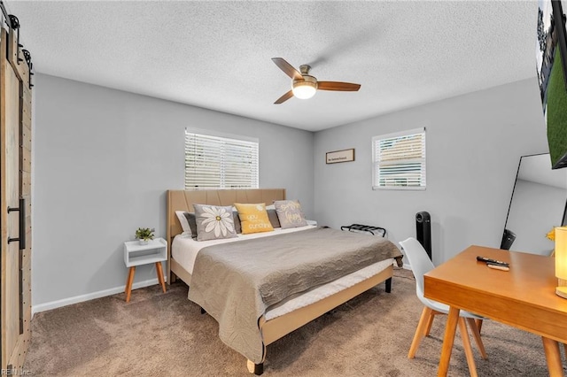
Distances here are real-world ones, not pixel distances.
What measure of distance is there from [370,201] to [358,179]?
47 cm

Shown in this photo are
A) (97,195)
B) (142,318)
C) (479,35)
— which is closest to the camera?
(479,35)

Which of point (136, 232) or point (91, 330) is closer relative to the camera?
point (91, 330)

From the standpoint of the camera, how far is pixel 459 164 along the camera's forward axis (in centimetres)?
337

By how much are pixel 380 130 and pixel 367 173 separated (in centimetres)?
77

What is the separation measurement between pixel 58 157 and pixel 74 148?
179mm

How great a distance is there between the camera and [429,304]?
68.2 inches

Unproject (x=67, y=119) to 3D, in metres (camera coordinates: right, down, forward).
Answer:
(-2.39, -0.77, 2.75)

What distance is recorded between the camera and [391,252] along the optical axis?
115 inches

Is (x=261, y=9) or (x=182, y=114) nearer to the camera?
(x=261, y=9)

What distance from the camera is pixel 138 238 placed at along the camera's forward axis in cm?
297

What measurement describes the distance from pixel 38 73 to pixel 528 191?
5.40m

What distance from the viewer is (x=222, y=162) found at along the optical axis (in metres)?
4.05

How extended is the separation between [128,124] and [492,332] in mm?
4412

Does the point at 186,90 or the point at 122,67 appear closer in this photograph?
the point at 122,67

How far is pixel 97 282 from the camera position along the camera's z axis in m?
2.92

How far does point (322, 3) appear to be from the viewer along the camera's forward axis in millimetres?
1661

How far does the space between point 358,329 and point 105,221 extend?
303cm

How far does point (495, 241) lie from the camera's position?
307 cm

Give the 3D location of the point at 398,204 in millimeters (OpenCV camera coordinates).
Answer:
(1843, 263, 3992)

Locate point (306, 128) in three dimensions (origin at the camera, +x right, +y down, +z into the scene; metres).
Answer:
(0.49, -1.24, 5.14)

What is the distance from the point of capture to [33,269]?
8.42ft

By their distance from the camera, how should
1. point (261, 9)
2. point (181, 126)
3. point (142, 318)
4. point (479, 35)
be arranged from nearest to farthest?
point (261, 9) → point (479, 35) → point (142, 318) → point (181, 126)
